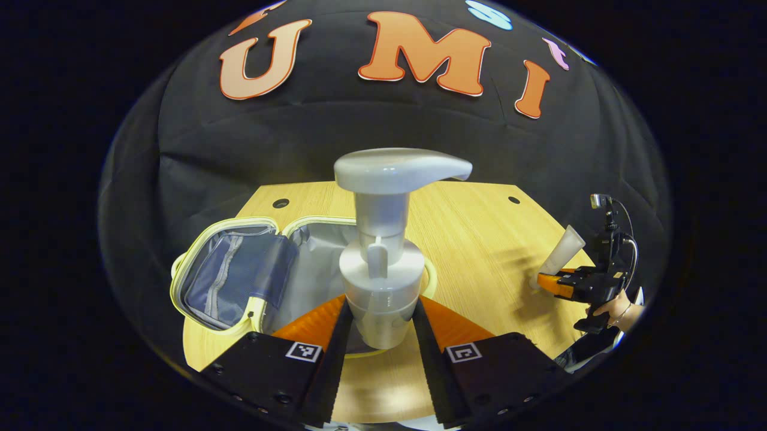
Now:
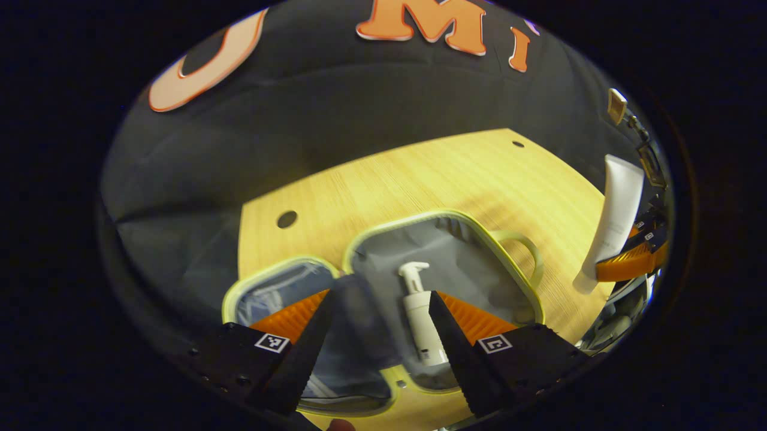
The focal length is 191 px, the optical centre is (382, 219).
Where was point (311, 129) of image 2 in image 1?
[321, 142]
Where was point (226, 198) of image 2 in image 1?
[250, 176]
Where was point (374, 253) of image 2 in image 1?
[314, 236]
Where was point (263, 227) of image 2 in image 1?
[263, 203]
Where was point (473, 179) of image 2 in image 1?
[445, 216]
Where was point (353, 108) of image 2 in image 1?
[354, 134]
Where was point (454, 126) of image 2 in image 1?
hidden
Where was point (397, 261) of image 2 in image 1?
[329, 248]
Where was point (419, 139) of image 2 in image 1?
hidden
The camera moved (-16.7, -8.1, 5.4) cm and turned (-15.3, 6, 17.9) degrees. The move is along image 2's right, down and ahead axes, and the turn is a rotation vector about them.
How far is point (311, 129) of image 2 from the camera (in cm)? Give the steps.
Same point in image 1: (321, 142)
Lens distortion: too large to triangulate
Estimated depth ≈ 35.2 cm
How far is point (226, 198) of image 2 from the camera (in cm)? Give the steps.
Same point in image 1: (250, 176)
Lens distortion: too large to triangulate
Estimated depth ≈ 37.4 cm
